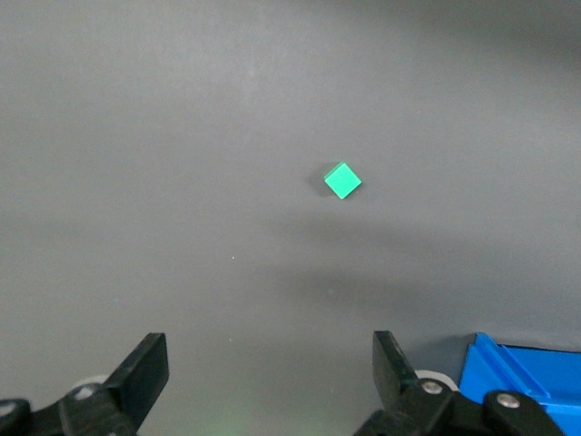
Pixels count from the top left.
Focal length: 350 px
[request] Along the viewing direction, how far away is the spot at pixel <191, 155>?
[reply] about 0.496m
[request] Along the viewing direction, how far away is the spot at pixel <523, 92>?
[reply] about 0.468m
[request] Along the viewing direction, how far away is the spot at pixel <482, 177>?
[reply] about 0.497m
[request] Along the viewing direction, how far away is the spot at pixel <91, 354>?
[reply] about 0.582m
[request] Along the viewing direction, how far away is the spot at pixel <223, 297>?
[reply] about 0.549m
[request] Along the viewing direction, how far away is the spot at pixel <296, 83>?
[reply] about 0.471m
